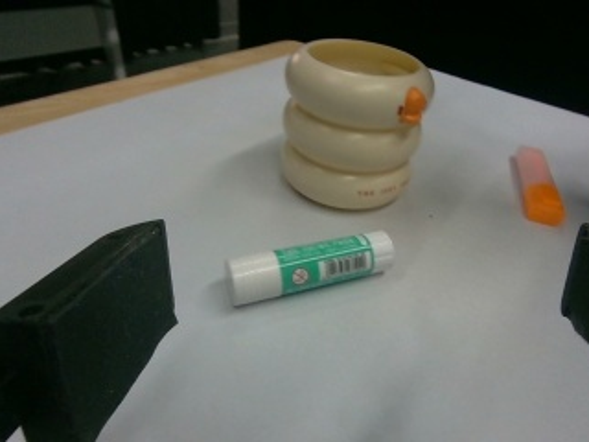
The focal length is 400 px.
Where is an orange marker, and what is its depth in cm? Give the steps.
Position in the image: (545, 210)
Endpoints: (522, 190), (554, 183)
Size in pixels = √((554 - 522)² + (190 - 183)²) = 33 px
Actual size ≈ 2.8 cm
Distance from the camera = focal length · actual size / size in pixels = 400 · 2.8 / 33 = 33.9 cm
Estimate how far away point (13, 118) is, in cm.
38.3
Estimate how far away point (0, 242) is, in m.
0.232
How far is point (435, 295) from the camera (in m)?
0.242
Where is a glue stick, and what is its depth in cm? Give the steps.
Position in the image: (273, 273)
Endpoints: (230, 283), (393, 247)
Size in pixels = √((393 - 230)² + (283 - 247)²) = 167 px
Actual size ≈ 9.6 cm
Distance from the camera = focal length · actual size / size in pixels = 400 · 9.6 / 167 = 23.0 cm
